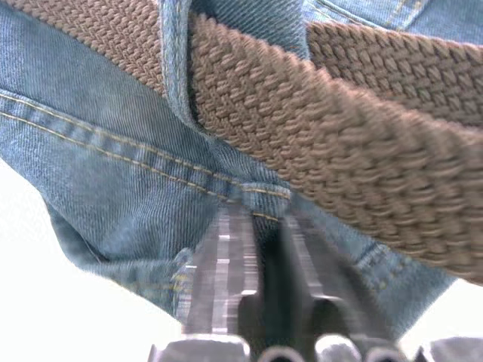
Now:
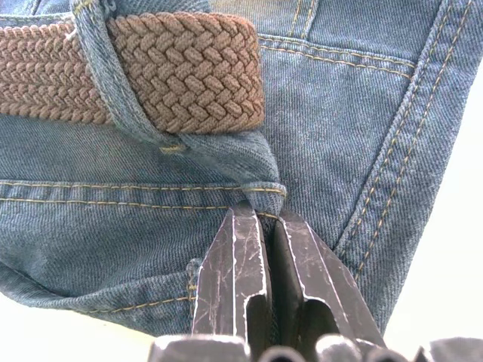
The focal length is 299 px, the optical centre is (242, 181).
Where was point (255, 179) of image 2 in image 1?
moved
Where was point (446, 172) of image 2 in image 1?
out of view
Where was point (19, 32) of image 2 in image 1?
out of view
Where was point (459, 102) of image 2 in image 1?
out of view
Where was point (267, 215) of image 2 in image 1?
moved
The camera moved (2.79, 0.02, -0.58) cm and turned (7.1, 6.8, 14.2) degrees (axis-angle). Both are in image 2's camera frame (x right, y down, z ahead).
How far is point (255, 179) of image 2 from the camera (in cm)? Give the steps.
Match in image 1: it moved, so can't triangulate
Estimated depth ≈ 9.4 cm
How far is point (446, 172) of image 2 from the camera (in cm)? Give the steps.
Match in image 1: out of view, so can't triangulate
Estimated depth ≈ 9.3 cm
